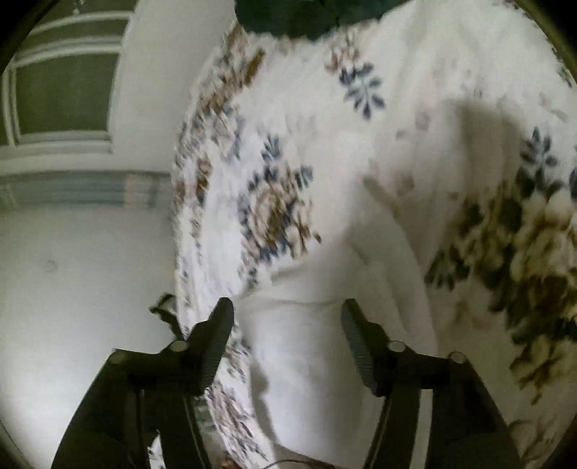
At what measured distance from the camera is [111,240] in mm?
1649

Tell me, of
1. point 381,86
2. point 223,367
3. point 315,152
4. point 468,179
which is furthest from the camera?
point 223,367

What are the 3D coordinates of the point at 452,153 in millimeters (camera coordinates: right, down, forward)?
(158, -87, 162)

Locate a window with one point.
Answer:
(61, 86)

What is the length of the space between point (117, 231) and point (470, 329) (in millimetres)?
2414

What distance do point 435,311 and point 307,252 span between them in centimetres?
19.5

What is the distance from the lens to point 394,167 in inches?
8.51

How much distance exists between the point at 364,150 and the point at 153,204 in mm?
2236

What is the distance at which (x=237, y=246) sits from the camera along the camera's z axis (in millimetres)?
487

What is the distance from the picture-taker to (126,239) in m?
1.757

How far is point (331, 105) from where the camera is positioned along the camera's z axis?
27.4 cm

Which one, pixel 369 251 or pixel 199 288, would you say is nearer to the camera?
pixel 369 251

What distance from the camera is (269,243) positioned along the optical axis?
0.398 m

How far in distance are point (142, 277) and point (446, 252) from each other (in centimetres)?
220.7

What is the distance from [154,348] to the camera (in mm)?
1586

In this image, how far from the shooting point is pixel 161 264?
1.919m

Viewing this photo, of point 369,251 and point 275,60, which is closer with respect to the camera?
point 369,251

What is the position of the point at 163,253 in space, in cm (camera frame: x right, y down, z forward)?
(-123.5, 9.4, 196.4)
